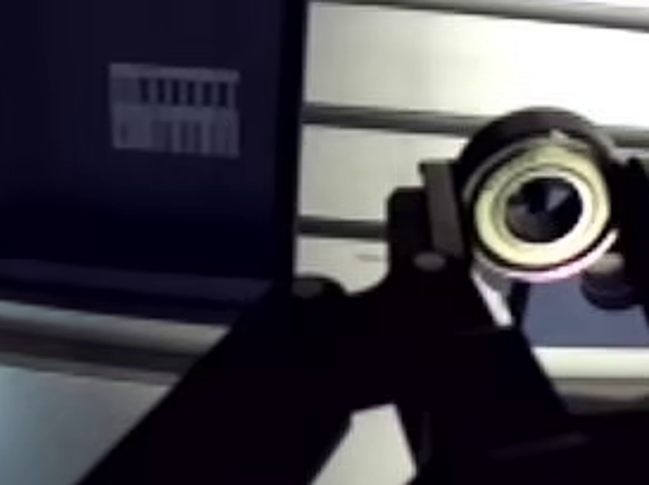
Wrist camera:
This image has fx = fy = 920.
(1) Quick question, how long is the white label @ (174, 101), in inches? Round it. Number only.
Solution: 2
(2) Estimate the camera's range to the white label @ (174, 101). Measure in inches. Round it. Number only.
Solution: 14
